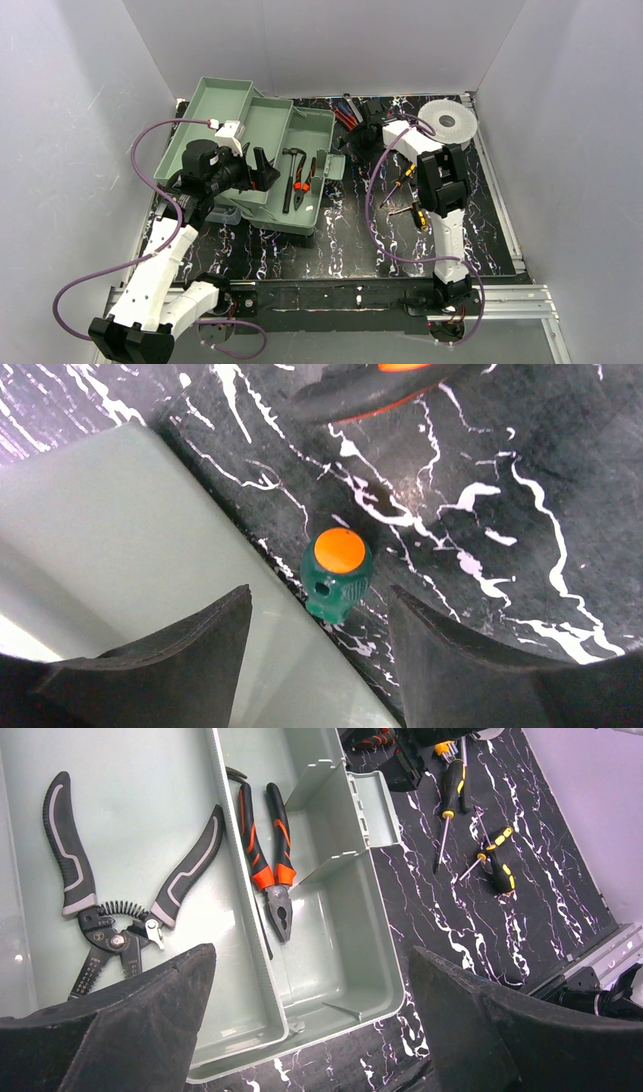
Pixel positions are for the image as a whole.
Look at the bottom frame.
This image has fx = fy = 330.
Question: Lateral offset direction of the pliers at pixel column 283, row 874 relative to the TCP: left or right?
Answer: Relative to the gripper, the pliers at pixel column 283, row 874 is on the left.

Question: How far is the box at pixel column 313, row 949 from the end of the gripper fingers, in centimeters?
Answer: From the fingertips, the distance to the box at pixel column 313, row 949 comes to 25.8 cm.

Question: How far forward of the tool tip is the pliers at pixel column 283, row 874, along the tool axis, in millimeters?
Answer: Projected onto the approach axis, the distance from the fingertips to the pliers at pixel column 283, row 874 comes to 203 mm.

